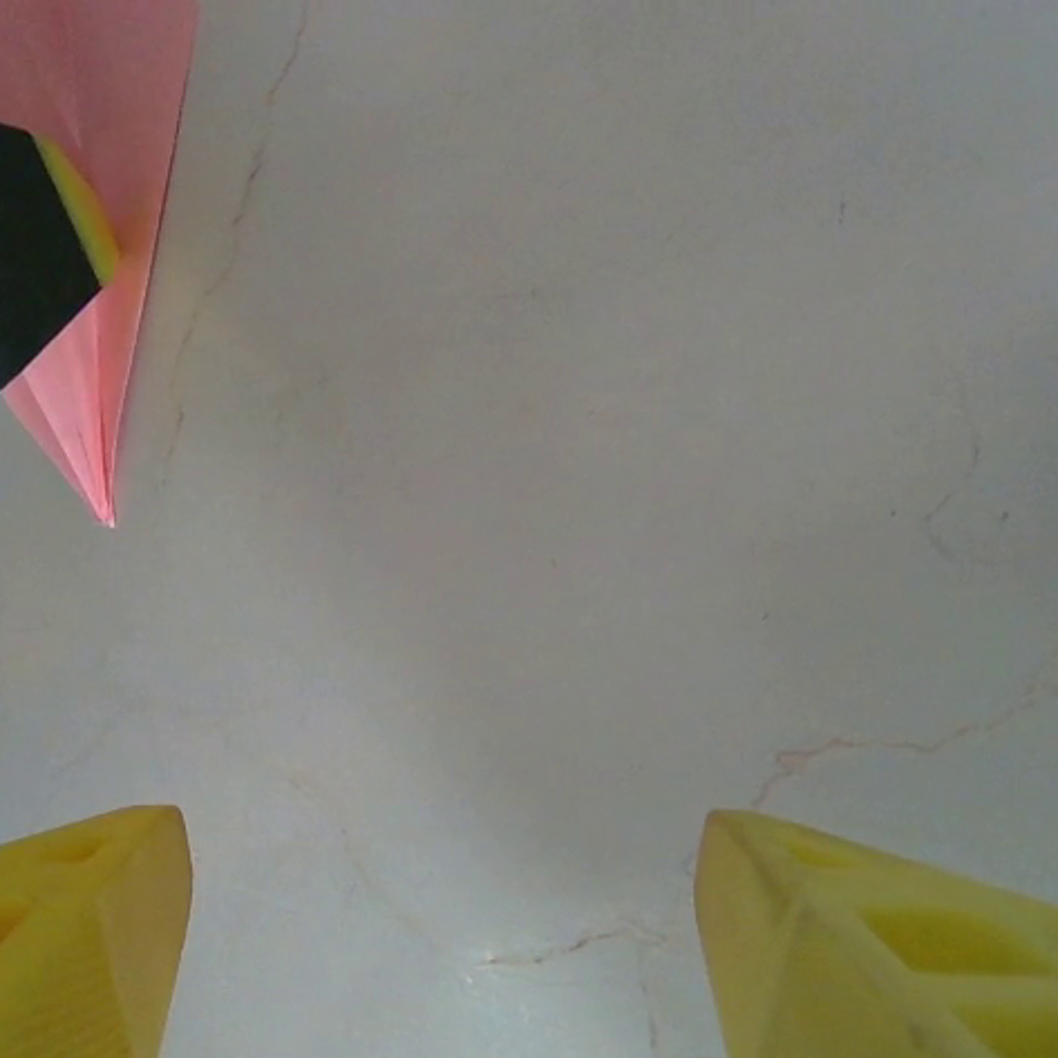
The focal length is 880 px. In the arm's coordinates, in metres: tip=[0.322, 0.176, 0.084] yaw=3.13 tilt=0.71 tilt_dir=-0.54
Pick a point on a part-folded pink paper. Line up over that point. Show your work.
Part-folded pink paper: pixel (81, 72)
Where the gripper would land: (695, 690)
Offset right in the image ≈ -0.175 m
Offset up in the image ≈ 0.139 m
Image right, in the arm's axes = (cos(yaw), sin(yaw)) = (cos(3.13), sin(3.13)) = (-1.000, 0.012)
Image up, in the arm's axes = (-sin(yaw), cos(yaw)) = (-0.012, -1.000)
Move = offset right · image right + offset up · image up = -0.175 · (-1.000, 0.012) + 0.139 · (-0.012, -1.000) = (0.173, -0.141) m
Target = tip + move = (0.322, 0.176) + (0.173, -0.141) = (0.495, 0.035) m
Distance to move = √(0.173² + (-0.141)²) = 0.223 m
Lined up before moving (within 0.02 m)? 0.223 ≥ 0.02, so no
